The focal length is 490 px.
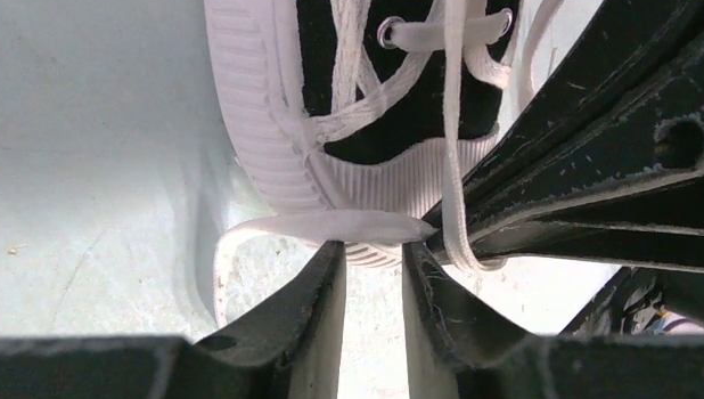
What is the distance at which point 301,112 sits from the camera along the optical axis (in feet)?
0.404

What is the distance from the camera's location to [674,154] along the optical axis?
3.11 inches

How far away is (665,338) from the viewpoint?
0.109 feet

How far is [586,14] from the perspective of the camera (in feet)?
0.859

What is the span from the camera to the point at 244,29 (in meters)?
0.120

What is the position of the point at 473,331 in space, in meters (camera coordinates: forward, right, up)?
(0.076, 0.019, -0.021)

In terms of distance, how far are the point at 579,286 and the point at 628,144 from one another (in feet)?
1.017

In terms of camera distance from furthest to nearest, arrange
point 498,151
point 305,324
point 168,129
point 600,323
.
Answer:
point 600,323
point 168,129
point 498,151
point 305,324

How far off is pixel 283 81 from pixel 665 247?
0.108 m

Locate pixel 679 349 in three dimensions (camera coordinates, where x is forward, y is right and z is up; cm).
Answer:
(3.2, 2.3, -1.0)

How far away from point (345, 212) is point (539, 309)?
0.241m

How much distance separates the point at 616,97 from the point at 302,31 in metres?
0.070

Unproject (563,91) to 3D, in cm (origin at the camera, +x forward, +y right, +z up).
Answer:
(10.1, 4.5, 2.3)

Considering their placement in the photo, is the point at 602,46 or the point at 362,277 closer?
the point at 602,46

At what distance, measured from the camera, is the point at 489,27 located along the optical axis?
13.5 centimetres

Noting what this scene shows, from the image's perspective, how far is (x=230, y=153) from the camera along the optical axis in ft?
0.502

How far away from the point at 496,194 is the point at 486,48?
0.164 feet

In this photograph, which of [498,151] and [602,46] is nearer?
[602,46]

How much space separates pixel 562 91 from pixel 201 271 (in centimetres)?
11.8

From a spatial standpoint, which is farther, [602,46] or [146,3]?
[146,3]

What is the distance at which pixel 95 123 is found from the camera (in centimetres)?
12.7

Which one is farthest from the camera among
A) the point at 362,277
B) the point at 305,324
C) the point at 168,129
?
the point at 362,277

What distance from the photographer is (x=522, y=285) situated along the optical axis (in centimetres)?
30.2
